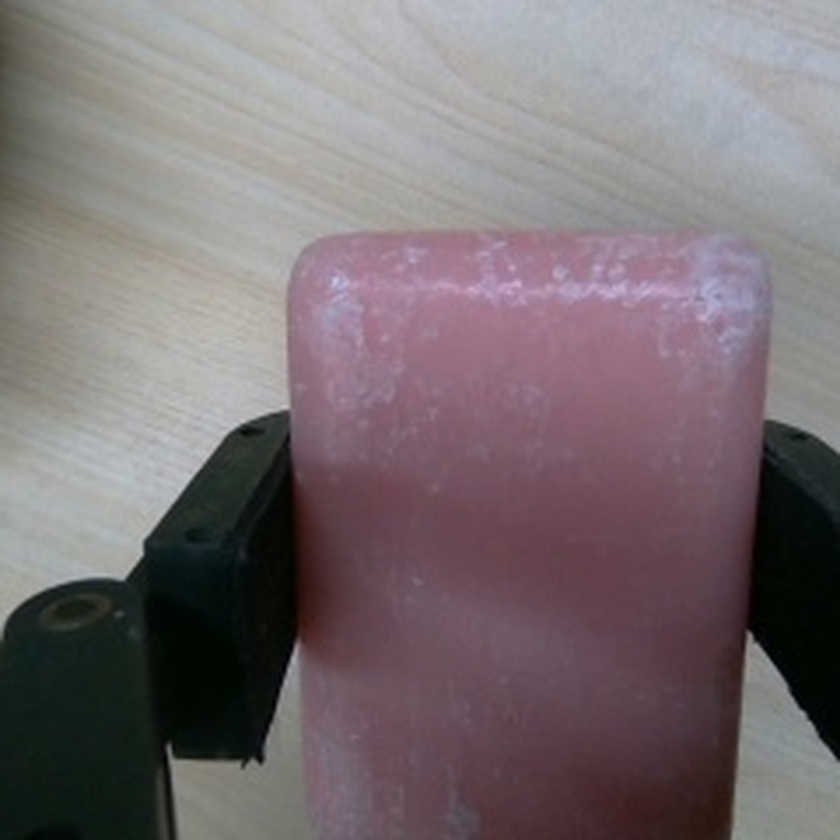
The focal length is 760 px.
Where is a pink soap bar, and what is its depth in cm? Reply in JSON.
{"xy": [530, 365], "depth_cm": 7.6}
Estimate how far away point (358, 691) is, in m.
0.09
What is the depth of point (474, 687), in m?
0.08
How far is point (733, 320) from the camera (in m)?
0.07
